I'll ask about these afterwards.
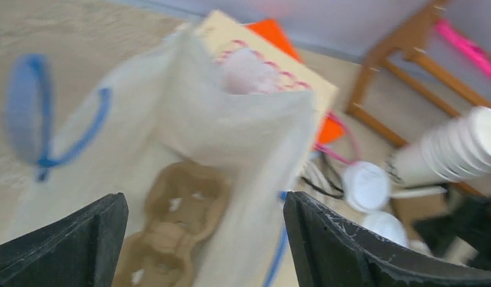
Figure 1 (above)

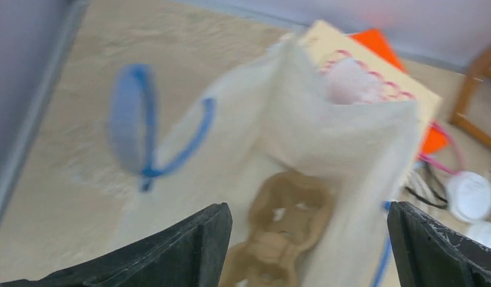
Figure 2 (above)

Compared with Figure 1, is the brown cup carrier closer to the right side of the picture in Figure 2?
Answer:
yes
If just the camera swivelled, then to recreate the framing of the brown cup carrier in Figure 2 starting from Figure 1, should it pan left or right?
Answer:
left
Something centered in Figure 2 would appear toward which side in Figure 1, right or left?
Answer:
left
